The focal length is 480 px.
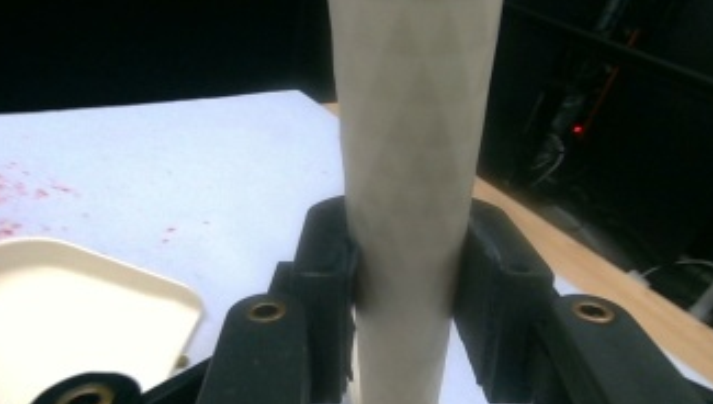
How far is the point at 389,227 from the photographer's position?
82 millimetres

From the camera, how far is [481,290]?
0.081m

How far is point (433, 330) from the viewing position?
96mm

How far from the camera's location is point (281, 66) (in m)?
1.241

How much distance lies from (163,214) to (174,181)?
0.043m

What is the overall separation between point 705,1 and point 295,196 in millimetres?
1736

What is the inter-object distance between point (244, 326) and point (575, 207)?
79.42 inches

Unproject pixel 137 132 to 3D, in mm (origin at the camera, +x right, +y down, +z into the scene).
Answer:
(-186, -58, 408)

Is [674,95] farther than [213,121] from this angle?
Yes

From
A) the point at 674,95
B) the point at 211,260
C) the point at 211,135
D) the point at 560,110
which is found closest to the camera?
the point at 211,260

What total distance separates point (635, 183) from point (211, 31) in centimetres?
145.2

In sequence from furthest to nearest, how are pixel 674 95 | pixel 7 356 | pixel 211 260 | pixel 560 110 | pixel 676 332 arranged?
1. pixel 560 110
2. pixel 674 95
3. pixel 676 332
4. pixel 211 260
5. pixel 7 356

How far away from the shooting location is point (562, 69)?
169.6 centimetres

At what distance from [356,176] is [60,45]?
96.4 centimetres

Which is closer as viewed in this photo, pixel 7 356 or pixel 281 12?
pixel 7 356

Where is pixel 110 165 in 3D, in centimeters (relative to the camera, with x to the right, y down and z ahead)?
(-18.4, -2.7, 36.0)

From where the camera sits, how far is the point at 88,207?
31.4cm

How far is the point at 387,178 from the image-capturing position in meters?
0.077

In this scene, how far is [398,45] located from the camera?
65mm

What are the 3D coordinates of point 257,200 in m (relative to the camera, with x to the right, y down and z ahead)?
(-0.074, 0.000, 0.361)

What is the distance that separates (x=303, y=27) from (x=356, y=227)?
4.087 feet

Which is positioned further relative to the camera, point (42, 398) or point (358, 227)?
point (358, 227)

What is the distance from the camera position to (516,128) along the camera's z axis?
146.0cm
